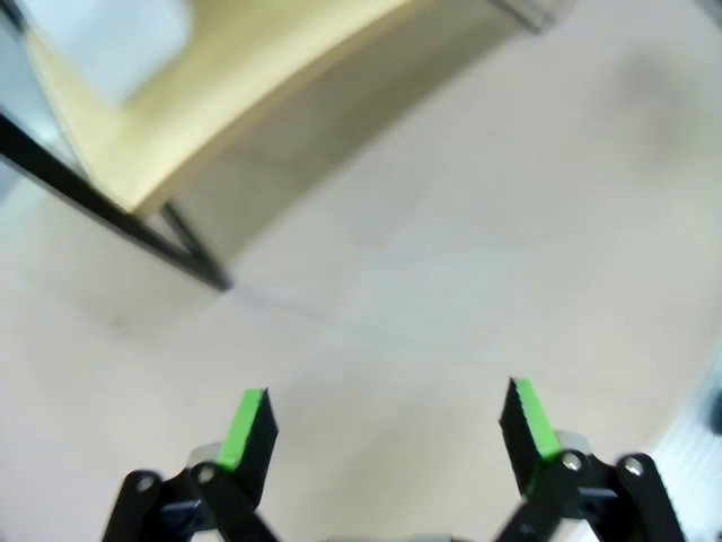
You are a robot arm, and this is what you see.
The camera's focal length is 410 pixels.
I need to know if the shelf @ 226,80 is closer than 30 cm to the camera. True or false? True.
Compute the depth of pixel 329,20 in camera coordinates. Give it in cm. 18.4 cm.
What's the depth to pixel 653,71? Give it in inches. 16.6 in.
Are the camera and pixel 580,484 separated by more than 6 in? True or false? False.
